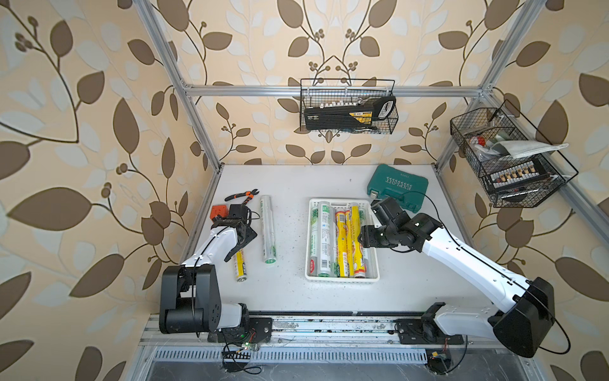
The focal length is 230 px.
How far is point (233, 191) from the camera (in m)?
1.116
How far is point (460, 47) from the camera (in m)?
0.823
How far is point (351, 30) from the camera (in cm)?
78.9
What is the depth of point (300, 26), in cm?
77.9
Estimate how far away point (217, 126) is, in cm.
108.6
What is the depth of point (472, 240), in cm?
101.4
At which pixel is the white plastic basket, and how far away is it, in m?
(334, 254), 0.876 m
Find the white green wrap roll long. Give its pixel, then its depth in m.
(324, 256), 0.833 m
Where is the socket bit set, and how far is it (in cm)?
(527, 171), 66.8 cm
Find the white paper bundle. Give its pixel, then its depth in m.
(517, 149), 0.644 m
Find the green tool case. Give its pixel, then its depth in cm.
(408, 190), 106.7 cm
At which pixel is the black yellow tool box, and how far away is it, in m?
(362, 113), 0.822 m
